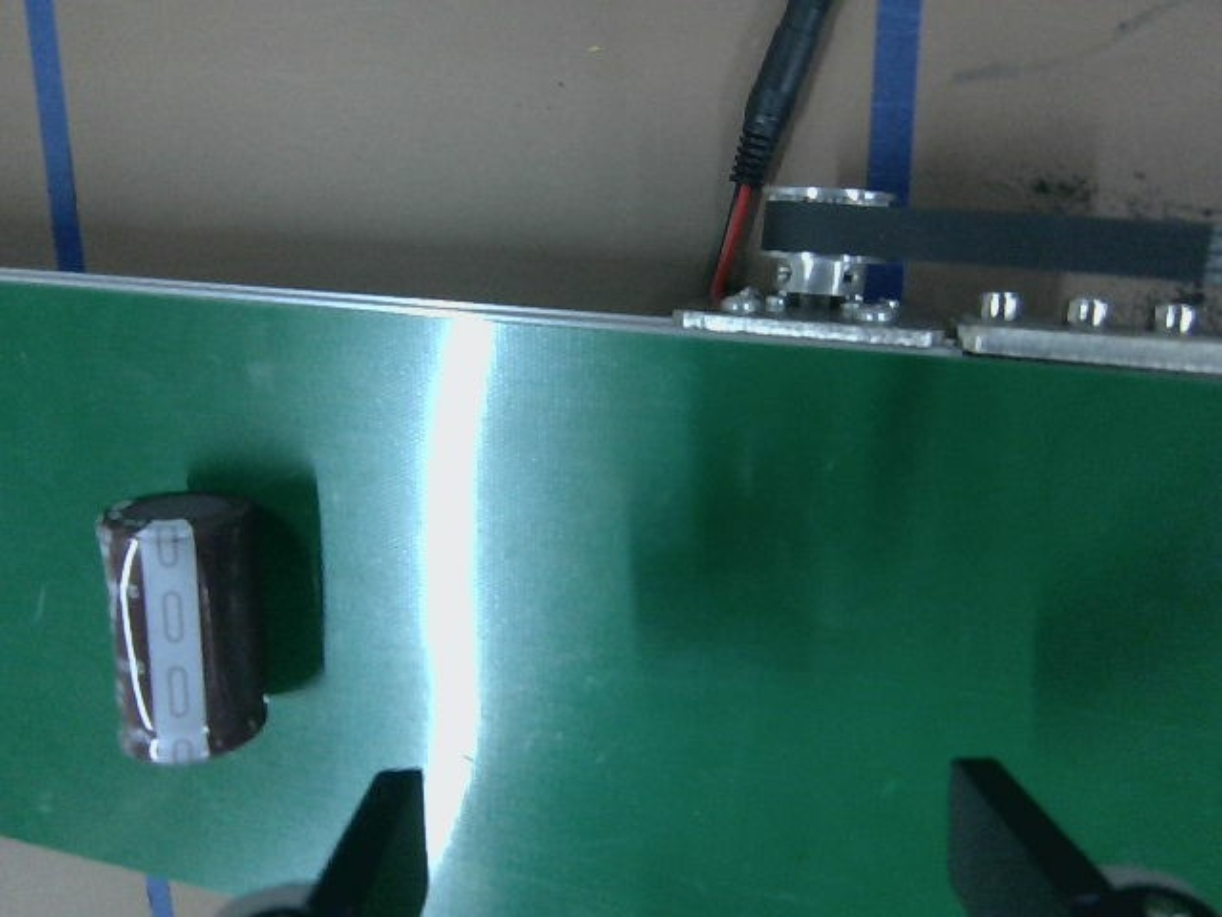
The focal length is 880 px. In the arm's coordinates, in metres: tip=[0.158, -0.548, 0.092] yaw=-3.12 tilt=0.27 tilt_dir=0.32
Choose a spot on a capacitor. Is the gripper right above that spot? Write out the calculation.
Capacitor: at (176, 549)
Where the gripper would land: (703, 724)
Gap right in the image ~ -0.105 m
Gap up in the image ~ 0.037 m
Image right, in the arm's axes = (cos(yaw), sin(yaw)) = (cos(-3.12), sin(-3.12)) = (-1.000, -0.022)
Image up, in the arm's axes = (-sin(yaw), cos(yaw)) = (0.022, -1.000)
Move = gap right * image right + gap up * image up = -0.105 * (-1.000, -0.022) + 0.037 * (0.022, -1.000) = (0.106, -0.035) m
Target = tip + move = (0.158, -0.548) + (0.106, -0.035) = (0.264, -0.583) m
Length of the move = sqrt(0.106**2 + (-0.035)**2) = 0.112 m
Lined up (within 0.02 m)? 0.112 >= 0.02, so no
